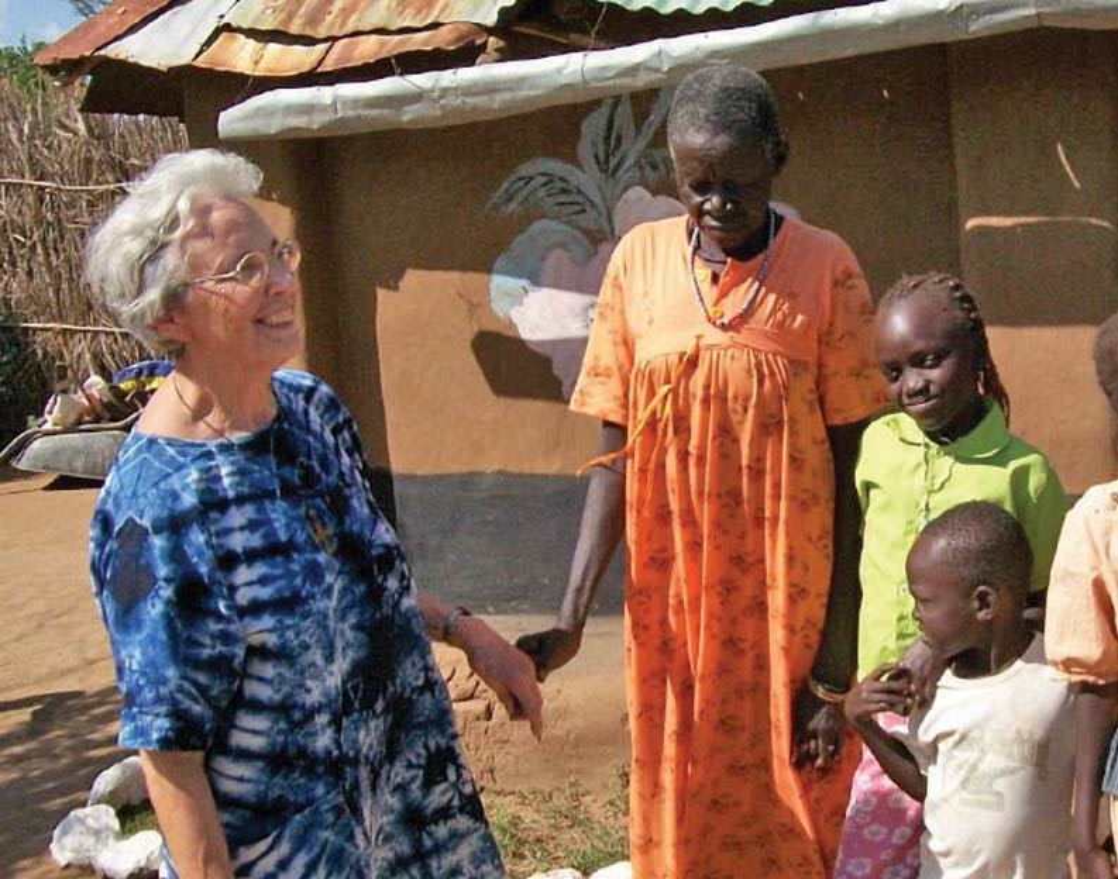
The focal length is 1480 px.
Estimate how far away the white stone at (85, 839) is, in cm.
445.7
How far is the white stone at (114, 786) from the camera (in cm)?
476.6
